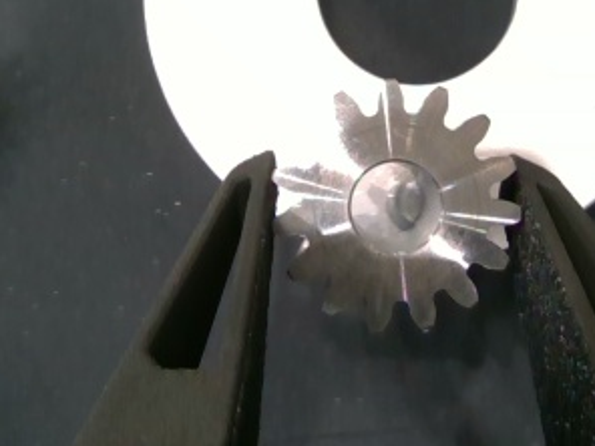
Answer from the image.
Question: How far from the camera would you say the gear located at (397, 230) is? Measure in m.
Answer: 0.108 m.

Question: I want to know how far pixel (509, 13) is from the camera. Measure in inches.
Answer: 6.4 in.

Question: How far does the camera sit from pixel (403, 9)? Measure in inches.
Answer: 6.6 in.

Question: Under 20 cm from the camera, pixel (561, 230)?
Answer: Yes.

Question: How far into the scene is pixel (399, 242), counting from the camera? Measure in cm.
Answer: 10.8 cm.

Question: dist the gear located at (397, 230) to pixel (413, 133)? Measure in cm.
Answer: 1.6 cm.

